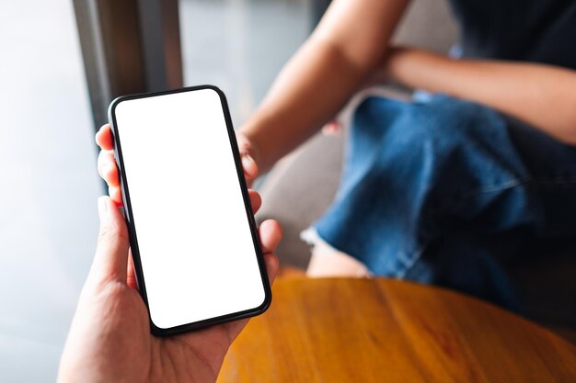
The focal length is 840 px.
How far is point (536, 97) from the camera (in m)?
0.68
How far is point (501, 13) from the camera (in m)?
0.75
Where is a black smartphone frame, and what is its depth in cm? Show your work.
Pixel: (132, 220)
Opposite edges: (155, 92), (216, 323)
Size in pixels = √((216 - 155)² + (323 - 92)²) = 239 px
Real size ≈ 14.1 cm
Depth = focal length · real size / size in pixels = 840 · 14.1 / 239 = 49.6 cm
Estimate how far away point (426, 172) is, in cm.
62.8
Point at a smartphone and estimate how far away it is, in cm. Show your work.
Pixel: (188, 208)
Opposite edges: (162, 93), (212, 324)
Size in pixels = √((212 - 162)² + (324 - 93)²) = 236 px
Real size ≈ 14.3 cm
Depth = focal length · real size / size in pixels = 840 · 14.3 / 236 = 50.9 cm
